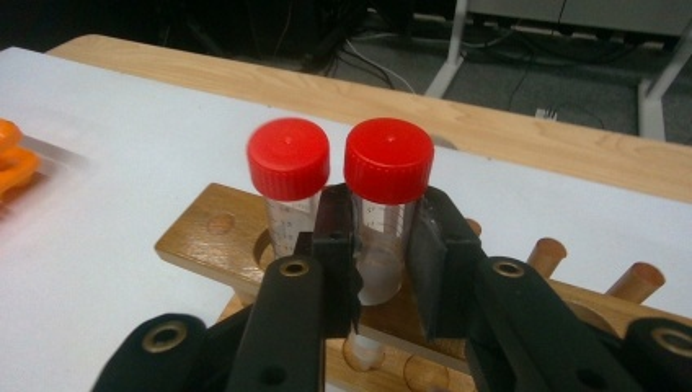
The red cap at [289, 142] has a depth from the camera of 9 centimeters.
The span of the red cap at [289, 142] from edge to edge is 2 centimeters.
